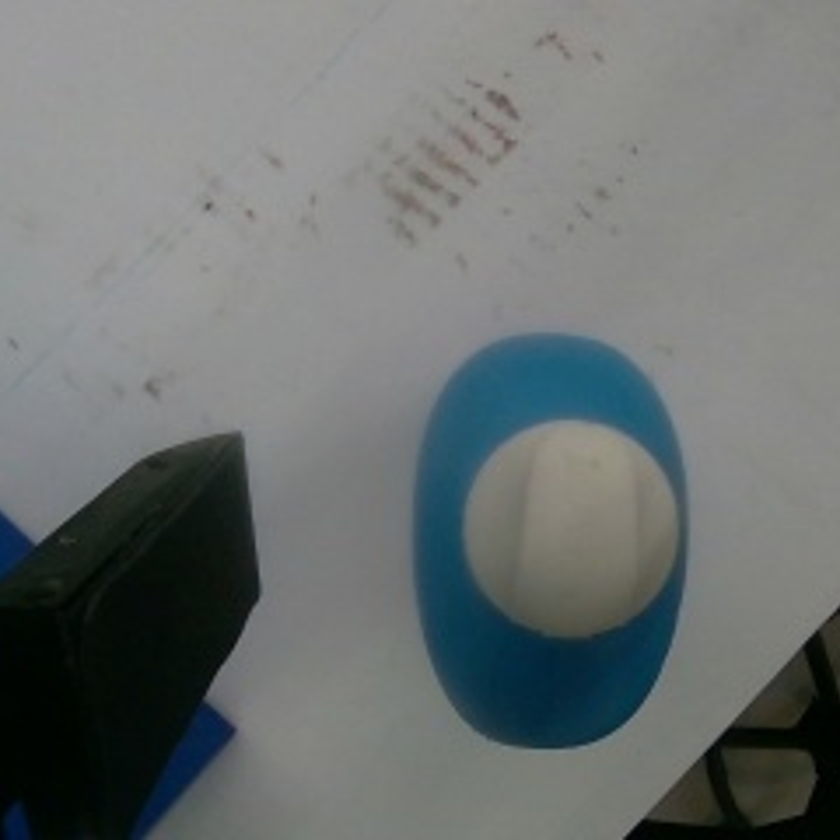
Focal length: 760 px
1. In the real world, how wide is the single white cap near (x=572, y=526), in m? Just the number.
0.031
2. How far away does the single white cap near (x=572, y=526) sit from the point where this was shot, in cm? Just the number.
10.6
